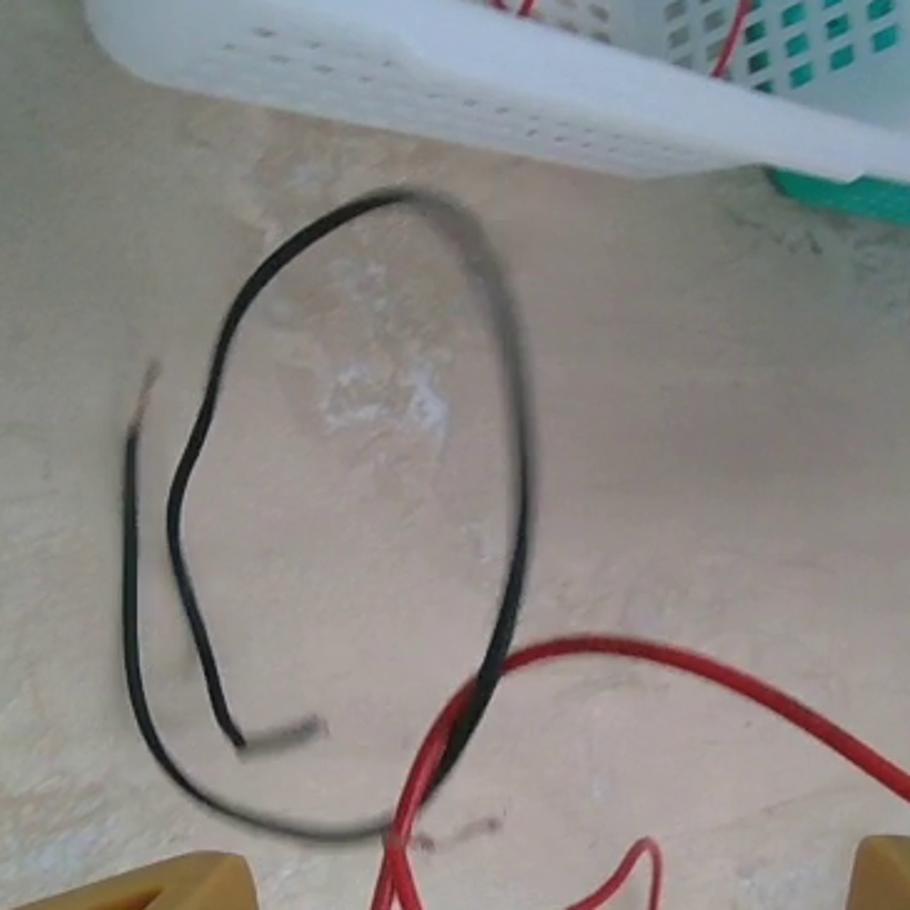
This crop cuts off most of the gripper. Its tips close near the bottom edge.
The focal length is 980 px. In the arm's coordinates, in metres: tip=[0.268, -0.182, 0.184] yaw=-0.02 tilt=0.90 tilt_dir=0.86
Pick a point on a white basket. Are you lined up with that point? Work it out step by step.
White basket: pixel (372, 31)
Going straight down, the gripper lands at: (88, 783)
Offset right in the picture: about 0.007 m
Offset up in the picture: about 0.134 m
Picture right, in the arm's axes = (cos(yaw), sin(yaw)) = (cos(-0.02), sin(-0.02)) = (1.000, -0.020)
Picture up, in the arm's axes = (-sin(yaw), cos(yaw)) = (0.020, 1.000)
Move = offset right * picture right + offset up * picture up = 0.007 * (1.000, -0.020) + 0.134 * (0.020, 1.000) = (0.010, 0.134) m
New position = tip + move = (0.268, -0.182) + (0.010, 0.134) = (0.278, -0.048) m
Length of the move = sqrt(0.010^2 + 0.134^2) = 0.134 m
Lined up (within 0.02 m)? 0.134 >= 0.02, so no
